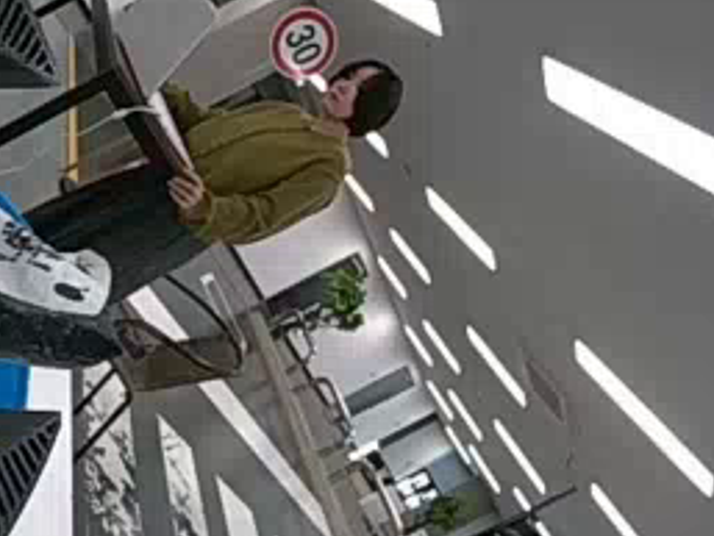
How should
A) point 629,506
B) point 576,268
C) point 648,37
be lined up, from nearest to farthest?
point 648,37
point 576,268
point 629,506

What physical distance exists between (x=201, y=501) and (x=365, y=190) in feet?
20.387

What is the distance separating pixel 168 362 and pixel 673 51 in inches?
95.25

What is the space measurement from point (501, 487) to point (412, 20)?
6483 millimetres

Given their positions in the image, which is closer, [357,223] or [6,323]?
[6,323]

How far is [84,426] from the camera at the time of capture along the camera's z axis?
2.380 m

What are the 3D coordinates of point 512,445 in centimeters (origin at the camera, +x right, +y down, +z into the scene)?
(196.6, 229.5, 822.2)

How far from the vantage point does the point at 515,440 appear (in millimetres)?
8282

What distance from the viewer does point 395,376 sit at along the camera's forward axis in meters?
8.978

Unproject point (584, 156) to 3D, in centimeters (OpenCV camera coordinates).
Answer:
(131.9, -66.0, 372.5)

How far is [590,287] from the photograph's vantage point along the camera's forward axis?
4492 mm

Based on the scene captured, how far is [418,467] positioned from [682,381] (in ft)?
17.829

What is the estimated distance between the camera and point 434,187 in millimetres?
6666

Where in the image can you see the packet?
(18, 254)

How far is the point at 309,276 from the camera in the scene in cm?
843.8

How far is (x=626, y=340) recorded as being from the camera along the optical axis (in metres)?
4.395

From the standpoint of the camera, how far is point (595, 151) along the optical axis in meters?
3.603

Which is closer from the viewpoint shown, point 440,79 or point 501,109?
point 501,109
